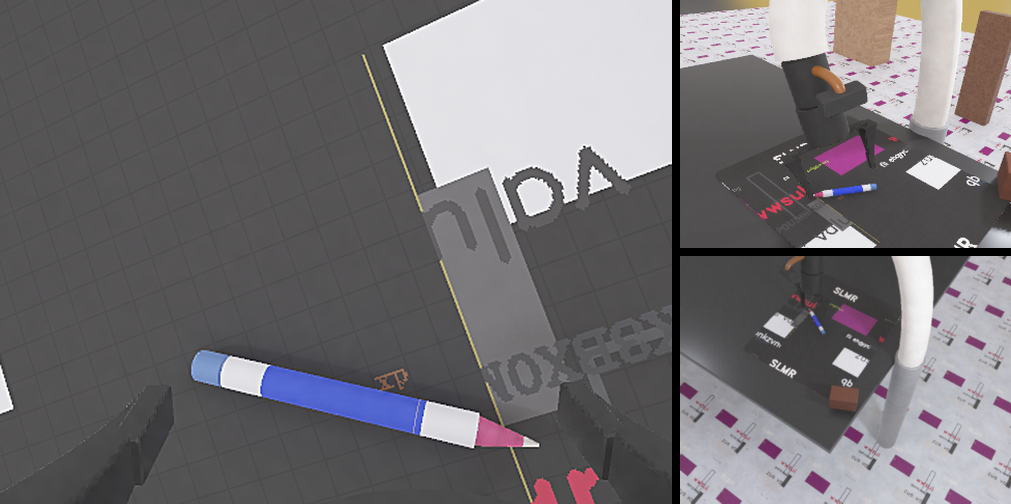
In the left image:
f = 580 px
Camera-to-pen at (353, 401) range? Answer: ~182 mm.
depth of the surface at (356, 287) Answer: ~193 mm.
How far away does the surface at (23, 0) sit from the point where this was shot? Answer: ~228 mm.
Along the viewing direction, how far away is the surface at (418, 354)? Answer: ~188 mm.
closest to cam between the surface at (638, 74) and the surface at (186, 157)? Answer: The surface at (638, 74).
